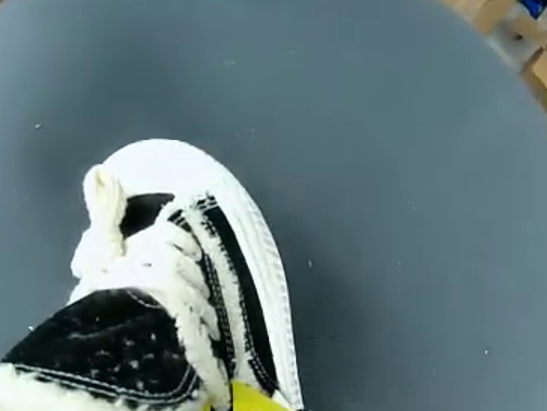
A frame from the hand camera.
[request] Between the spot at (51,246) and the spot at (175,88), what's closest to the camera?
[reply] the spot at (51,246)
[request] Looking at this photo, what's the depth of the spot at (322,113)?
[reply] about 23.9 centimetres
[request] How far would I have to move to get from the spot at (322,113) to the spot at (346,100) in a straight line?
[reply] about 2.6 centimetres
[request] The spot at (206,122) from the spot at (356,145), distance?
[reply] about 11.4 centimetres
